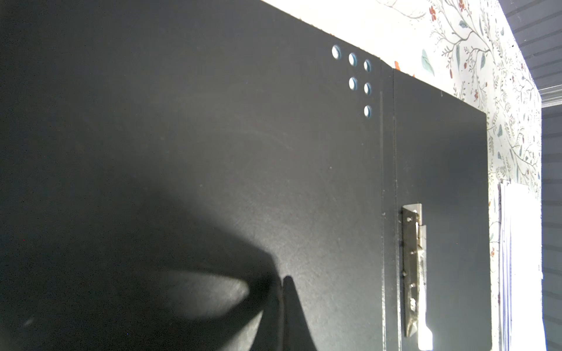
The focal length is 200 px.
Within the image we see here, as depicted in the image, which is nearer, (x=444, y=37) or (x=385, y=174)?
(x=385, y=174)

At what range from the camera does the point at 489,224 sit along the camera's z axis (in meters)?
0.286

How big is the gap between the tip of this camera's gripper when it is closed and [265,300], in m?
0.009

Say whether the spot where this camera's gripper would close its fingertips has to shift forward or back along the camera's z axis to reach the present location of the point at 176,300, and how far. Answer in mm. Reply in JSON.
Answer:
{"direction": "back", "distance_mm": 18}

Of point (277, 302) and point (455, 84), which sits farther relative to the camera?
point (455, 84)

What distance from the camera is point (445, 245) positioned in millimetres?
196

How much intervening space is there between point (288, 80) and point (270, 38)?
21 millimetres

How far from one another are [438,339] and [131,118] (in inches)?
11.13

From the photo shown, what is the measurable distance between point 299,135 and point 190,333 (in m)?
0.096

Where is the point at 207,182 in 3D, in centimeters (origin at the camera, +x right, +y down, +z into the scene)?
(-3.1, 0.3, 8.3)

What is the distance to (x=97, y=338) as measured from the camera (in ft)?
0.210

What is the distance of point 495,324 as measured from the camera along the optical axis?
28.7cm

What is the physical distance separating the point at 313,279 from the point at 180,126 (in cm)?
9.9

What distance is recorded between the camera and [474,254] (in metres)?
0.236

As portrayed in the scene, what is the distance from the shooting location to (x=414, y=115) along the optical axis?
0.173m

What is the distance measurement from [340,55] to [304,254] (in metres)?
0.117

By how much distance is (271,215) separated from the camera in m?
0.098

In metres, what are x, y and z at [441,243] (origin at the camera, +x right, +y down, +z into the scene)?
(0.156, 0.062, 0.191)

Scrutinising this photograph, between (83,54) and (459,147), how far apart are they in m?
0.309

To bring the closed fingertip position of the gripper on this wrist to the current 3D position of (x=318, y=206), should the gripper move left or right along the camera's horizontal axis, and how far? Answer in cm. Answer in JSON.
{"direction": "right", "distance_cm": 2.2}

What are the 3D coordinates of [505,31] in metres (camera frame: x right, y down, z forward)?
(0.403, -0.242, 0.353)

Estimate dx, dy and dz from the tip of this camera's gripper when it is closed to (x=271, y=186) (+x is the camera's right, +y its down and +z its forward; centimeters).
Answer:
(-0.4, -4.6, 0.4)

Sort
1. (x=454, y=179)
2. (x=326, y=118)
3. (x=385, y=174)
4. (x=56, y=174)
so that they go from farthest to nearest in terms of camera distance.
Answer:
(x=454, y=179) → (x=385, y=174) → (x=326, y=118) → (x=56, y=174)

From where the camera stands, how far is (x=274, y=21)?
102 millimetres

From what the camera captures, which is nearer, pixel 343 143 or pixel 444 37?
pixel 343 143

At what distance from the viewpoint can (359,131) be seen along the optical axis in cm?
13.4

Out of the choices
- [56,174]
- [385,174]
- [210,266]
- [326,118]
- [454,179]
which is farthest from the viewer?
[454,179]
